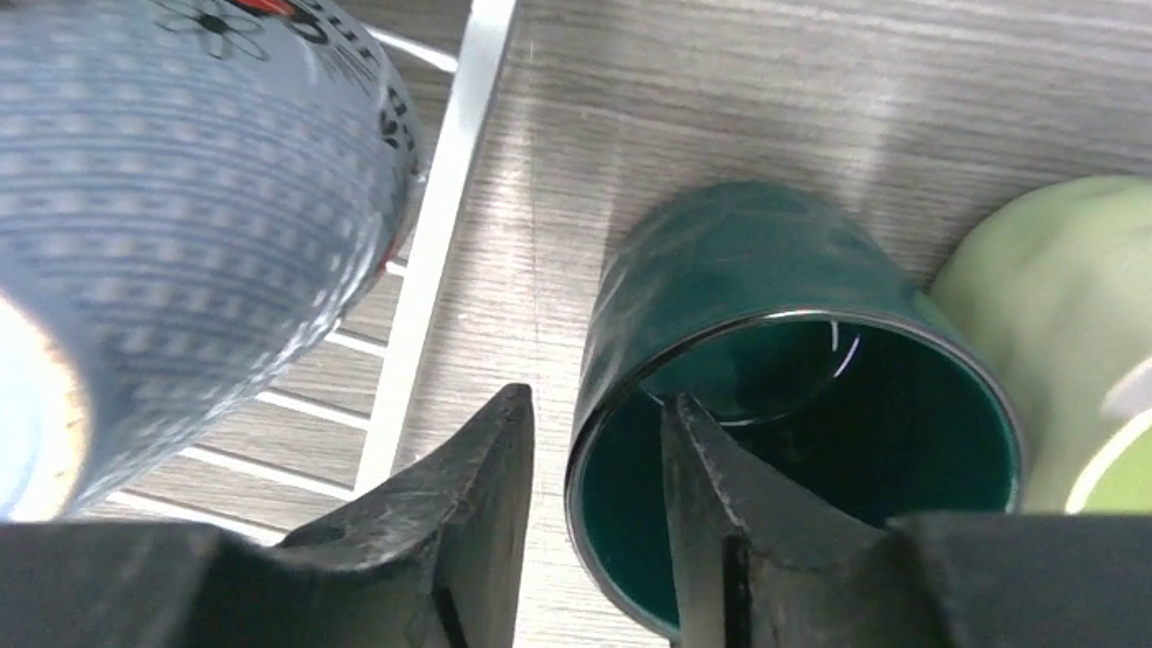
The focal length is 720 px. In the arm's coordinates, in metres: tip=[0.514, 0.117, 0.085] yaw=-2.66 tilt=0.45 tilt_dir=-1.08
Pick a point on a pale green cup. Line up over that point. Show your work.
Pale green cup: at (1124, 289)
Spot straight below the gripper: (595, 400)
Error right in the picture: about 0.106 m
Error up in the picture: about 0.024 m
Picture right, in the arm's axes = (cos(yaw), sin(yaw)) = (cos(-2.66), sin(-2.66)) = (-0.886, -0.463)
Picture up, in the arm's axes = (-sin(yaw), cos(yaw)) = (0.463, -0.886)
Move = error right * picture right + error up * picture up = 0.106 * (-0.886, -0.463) + 0.024 * (0.463, -0.886) = (-0.083, -0.070) m
Target = tip + move = (0.514, 0.117) + (-0.083, -0.070) = (0.431, 0.047) m
Distance to move = sqrt((-0.083)^2 + (-0.070)^2) = 0.109 m
Lined up before moving (within 0.02 m)? 0.109 >= 0.02, so no
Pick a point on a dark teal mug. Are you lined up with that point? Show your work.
Dark teal mug: at (760, 314)
Spot straight below the gripper: (595, 400)
Error right in the picture: about 0.028 m
Error up in the picture: about 0.028 m
Picture right, in the arm's axes = (cos(yaw), sin(yaw)) = (cos(-2.66), sin(-2.66)) = (-0.886, -0.463)
Picture up, in the arm's axes = (-sin(yaw), cos(yaw)) = (0.463, -0.886)
Move = error right * picture right + error up * picture up = 0.028 * (-0.886, -0.463) + 0.028 * (0.463, -0.886) = (-0.012, -0.038) m
Target = tip + move = (0.514, 0.117) + (-0.012, -0.038) = (0.502, 0.079) m
Distance to move = sqrt((-0.012)^2 + (-0.038)^2) = 0.040 m
Lined up (within 0.02 m)? 0.040 >= 0.02, so no
